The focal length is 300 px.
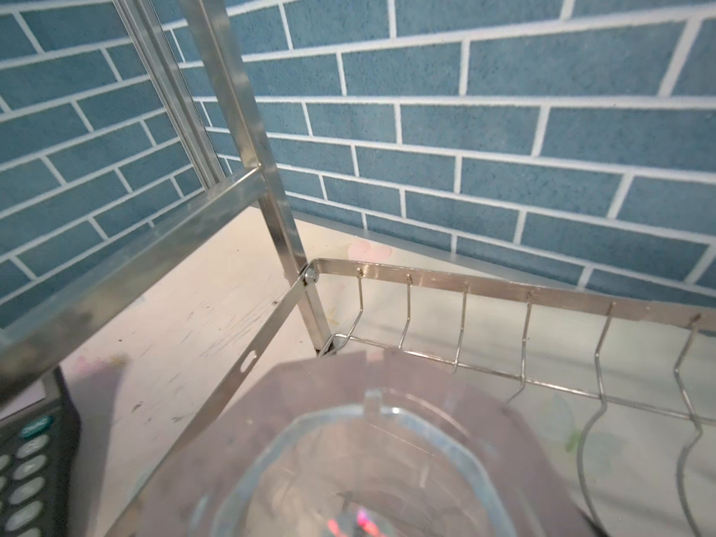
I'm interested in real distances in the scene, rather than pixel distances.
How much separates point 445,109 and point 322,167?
17.7cm

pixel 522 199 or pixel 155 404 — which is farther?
pixel 522 199

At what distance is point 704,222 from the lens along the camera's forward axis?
0.687ft

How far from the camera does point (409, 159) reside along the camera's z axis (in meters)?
0.32

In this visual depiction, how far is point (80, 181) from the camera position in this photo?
0.41 metres

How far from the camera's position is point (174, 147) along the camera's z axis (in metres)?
0.49

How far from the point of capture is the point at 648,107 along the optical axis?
196 mm

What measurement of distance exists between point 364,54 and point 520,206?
193mm

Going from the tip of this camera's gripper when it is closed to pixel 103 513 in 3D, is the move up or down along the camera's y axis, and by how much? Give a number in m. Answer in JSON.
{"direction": "down", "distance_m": 0.089}

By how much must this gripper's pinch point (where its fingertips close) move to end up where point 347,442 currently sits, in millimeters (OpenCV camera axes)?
(-3, 12, 29)

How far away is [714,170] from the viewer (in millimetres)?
193

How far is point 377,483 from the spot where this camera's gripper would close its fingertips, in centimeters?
3.2

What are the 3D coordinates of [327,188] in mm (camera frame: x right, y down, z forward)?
(-40, -100, 413)

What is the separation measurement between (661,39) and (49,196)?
605 millimetres

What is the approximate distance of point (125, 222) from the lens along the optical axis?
46.3cm

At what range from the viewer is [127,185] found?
454mm

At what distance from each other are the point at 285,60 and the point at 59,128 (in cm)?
30.0

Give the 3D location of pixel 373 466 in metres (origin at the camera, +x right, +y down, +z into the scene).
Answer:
(0.006, 0.073, 0.116)

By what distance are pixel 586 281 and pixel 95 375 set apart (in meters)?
0.46

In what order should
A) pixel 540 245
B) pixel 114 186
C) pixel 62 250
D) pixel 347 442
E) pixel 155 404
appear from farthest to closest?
pixel 114 186
pixel 62 250
pixel 540 245
pixel 155 404
pixel 347 442

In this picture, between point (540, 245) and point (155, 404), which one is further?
point (540, 245)

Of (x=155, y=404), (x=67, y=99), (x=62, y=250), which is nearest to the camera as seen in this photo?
(x=155, y=404)

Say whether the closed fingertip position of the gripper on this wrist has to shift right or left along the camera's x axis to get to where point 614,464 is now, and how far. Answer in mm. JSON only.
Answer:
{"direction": "right", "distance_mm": 144}

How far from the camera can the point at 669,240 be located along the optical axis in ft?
0.74

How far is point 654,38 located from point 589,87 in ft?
0.11

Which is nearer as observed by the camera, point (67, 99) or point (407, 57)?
point (407, 57)

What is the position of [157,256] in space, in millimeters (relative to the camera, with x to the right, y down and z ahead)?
(-75, -4, 114)
